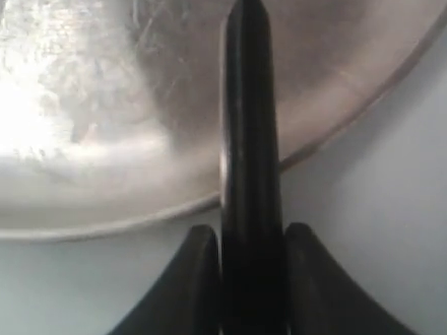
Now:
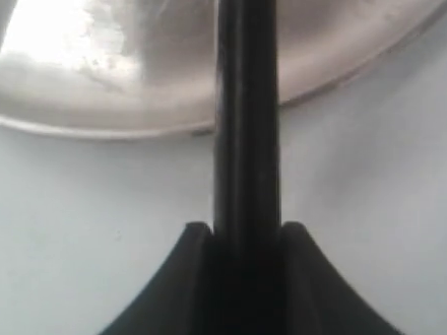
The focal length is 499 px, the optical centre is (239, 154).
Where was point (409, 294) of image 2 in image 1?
out of view
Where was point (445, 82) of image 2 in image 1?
[425, 125]
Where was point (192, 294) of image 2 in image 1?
on the gripper
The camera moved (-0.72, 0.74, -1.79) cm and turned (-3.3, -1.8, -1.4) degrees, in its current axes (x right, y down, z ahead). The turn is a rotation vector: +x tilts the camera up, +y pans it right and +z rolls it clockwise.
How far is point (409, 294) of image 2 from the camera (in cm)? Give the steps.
In image 1: out of view, so can't triangulate
Depth by eye ≈ 15.4 cm
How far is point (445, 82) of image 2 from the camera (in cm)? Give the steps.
In image 1: (425, 125)
Lens distortion: small
Without the rotation = (425, 125) rotated by (3.3, 1.8, 1.4) degrees = (445, 100)
Parallax in y = 100 - 82 = 18 px
Pixels from centre = 100 - 154 = -54 px
Depth = (focal length * move down - pixels from centre * move ahead) / parallax = (499 * 0.74 - (-54) * (-1.79)) / 18 = (369.26 - 96.66) / 18 = 272.6 / 18 = 15.1 cm
